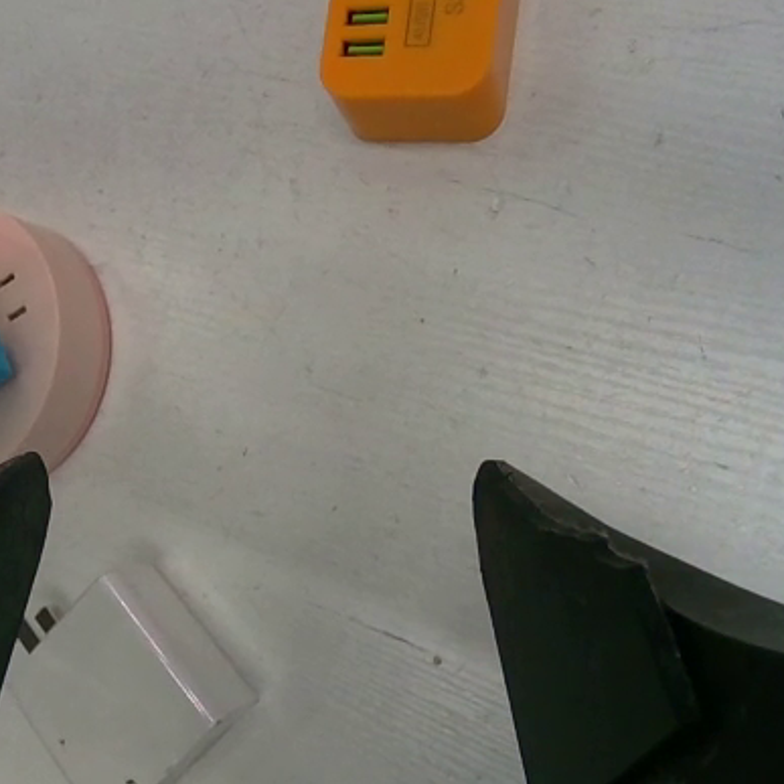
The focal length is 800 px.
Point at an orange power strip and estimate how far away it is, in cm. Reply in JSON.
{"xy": [420, 33], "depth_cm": 21.7}
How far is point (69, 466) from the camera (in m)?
0.279
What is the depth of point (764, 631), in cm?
7.2
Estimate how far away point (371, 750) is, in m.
0.229
